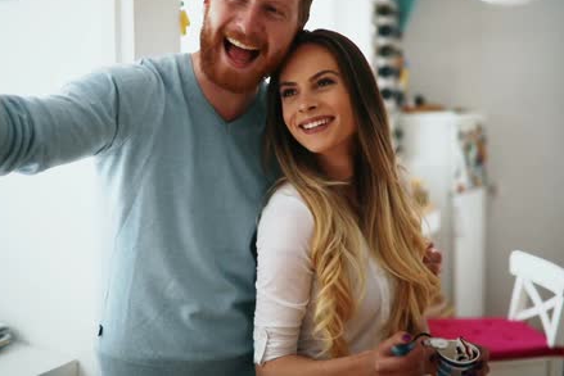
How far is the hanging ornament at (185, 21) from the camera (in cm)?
169.3
